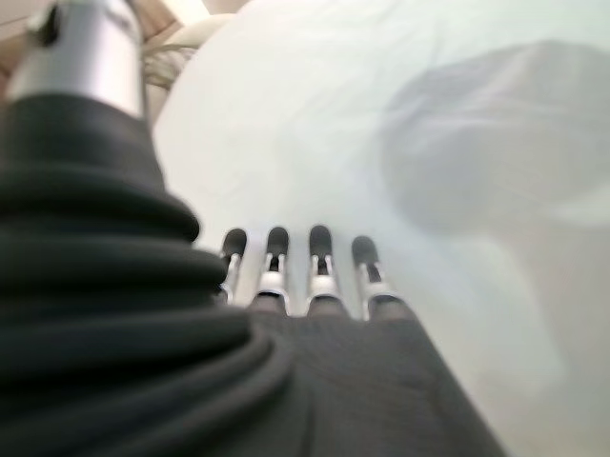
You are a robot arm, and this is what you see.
range to the surface at (413, 136) ... 16.7 centimetres
distance camera to the surface at (457, 141) ... 15.8 centimetres
sensor-to-surface at (437, 156) distance ... 15.9 centimetres
straight-line distance the surface at (457, 141) to the surface at (560, 155) ... 4.2 centimetres
range the surface at (457, 149) to the surface at (437, 156) ... 1.0 centimetres
the surface at (497, 164) / the surface at (487, 209) distance ... 2.4 centimetres
depth to the surface at (560, 155) ... 14.0 centimetres
